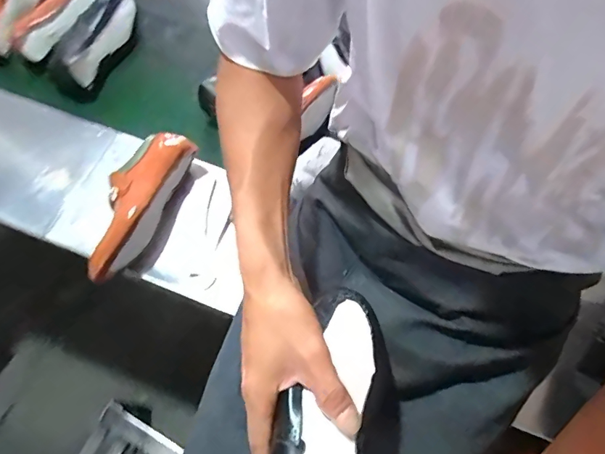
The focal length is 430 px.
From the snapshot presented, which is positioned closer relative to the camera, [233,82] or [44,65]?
[233,82]

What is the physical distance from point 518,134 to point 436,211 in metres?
0.09

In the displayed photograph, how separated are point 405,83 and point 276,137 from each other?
137mm

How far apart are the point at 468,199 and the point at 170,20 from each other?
84.0 centimetres

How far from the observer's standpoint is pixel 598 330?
1.859 feet

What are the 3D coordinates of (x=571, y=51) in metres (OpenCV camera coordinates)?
(0.135, -0.088, 0.216)

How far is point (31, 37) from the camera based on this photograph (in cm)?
83.9

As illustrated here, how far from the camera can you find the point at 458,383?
1.481 feet

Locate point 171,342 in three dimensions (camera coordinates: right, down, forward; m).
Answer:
(-0.413, 0.365, 1.355)

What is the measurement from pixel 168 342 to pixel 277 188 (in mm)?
1116

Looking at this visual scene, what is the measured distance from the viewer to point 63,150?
0.77m

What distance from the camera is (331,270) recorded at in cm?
49.0

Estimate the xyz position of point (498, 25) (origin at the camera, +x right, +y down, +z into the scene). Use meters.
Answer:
(0.107, -0.110, 0.234)

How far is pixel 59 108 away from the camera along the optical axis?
2.720 feet

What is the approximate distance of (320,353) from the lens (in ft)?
1.09

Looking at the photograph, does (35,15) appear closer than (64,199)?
No

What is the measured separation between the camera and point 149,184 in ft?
2.10

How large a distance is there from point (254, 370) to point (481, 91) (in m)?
0.26

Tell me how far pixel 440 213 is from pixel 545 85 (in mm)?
148

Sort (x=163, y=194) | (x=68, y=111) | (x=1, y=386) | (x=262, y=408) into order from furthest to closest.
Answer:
1. (x=1, y=386)
2. (x=68, y=111)
3. (x=163, y=194)
4. (x=262, y=408)

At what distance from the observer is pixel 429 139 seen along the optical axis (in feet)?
1.10

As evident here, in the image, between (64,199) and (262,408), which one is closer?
(262,408)

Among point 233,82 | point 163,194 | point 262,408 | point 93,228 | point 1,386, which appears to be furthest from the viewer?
point 1,386
